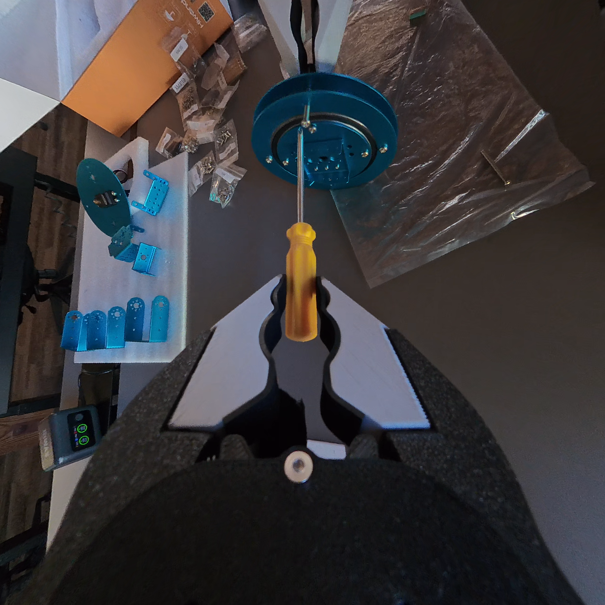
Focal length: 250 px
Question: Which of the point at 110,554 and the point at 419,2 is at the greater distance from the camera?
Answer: point at 419,2

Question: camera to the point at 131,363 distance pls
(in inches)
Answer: 15.6

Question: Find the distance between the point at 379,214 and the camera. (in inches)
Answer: 9.9

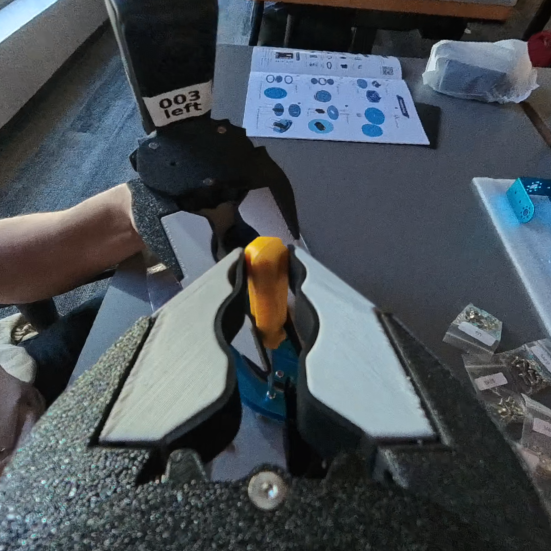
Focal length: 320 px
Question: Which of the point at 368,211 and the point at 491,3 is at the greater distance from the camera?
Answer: point at 491,3

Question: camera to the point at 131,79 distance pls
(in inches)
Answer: 6.6

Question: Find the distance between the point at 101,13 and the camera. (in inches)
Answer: 96.6

